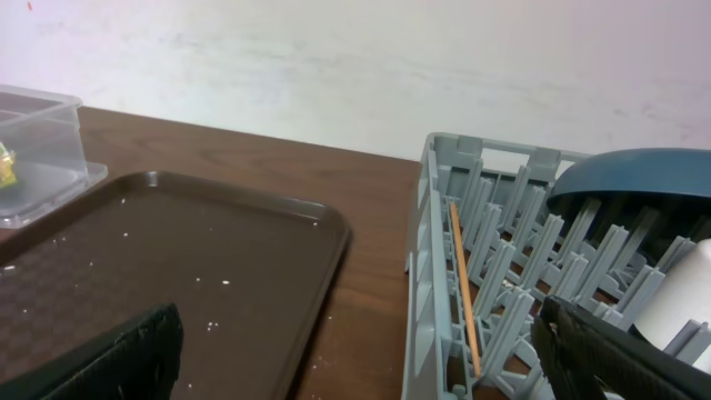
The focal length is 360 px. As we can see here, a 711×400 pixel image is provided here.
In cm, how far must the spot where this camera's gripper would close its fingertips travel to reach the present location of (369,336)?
21.9

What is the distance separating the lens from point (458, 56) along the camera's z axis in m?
0.54

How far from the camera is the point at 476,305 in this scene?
310mm

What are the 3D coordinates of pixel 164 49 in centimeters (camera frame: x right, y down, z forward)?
(-31.9, -25.3, 60.9)

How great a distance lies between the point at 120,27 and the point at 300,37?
0.32 meters

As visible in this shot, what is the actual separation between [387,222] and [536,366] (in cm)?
22.8

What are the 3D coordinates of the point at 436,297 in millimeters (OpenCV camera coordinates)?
(47, 56, 204)

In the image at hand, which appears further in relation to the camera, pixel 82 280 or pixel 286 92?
pixel 286 92

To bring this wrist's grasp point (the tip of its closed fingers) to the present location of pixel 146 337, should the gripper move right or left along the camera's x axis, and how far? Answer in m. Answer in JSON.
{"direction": "left", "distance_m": 0.046}

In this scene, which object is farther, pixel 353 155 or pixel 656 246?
pixel 353 155

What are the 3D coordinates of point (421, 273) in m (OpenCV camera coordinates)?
(0.050, 0.055, 0.262)

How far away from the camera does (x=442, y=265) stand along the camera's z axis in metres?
0.23

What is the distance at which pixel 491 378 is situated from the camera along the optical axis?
25.9 centimetres

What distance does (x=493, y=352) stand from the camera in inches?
9.85

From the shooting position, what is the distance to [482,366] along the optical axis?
0.26 metres

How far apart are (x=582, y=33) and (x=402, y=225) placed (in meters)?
0.37

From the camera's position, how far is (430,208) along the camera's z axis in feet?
0.96

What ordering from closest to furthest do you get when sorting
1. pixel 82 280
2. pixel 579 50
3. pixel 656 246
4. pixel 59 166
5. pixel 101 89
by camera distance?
pixel 82 280 → pixel 656 246 → pixel 59 166 → pixel 579 50 → pixel 101 89

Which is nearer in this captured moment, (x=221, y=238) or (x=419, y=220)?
(x=419, y=220)

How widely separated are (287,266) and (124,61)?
1.755ft

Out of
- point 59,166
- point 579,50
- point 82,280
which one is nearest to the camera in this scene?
point 82,280

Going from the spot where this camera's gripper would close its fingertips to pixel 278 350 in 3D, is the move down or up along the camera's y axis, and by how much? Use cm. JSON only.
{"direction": "down", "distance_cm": 8.2}

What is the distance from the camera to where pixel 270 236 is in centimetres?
39.5

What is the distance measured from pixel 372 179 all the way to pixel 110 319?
0.37 metres

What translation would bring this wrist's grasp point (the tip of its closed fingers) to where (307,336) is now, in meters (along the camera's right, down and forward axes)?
(-0.036, 0.075, 0.191)

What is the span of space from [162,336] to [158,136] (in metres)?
0.60

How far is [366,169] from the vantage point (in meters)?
0.57
